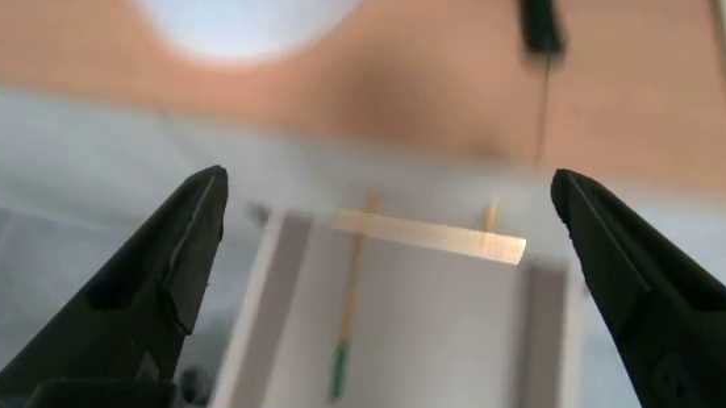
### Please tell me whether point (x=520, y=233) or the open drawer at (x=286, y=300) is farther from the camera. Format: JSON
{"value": "open drawer at (x=286, y=300)"}

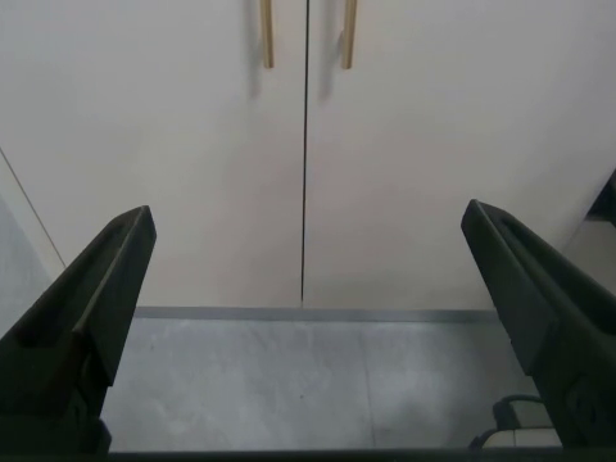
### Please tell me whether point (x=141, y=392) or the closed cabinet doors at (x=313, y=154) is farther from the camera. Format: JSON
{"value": "point (x=141, y=392)"}

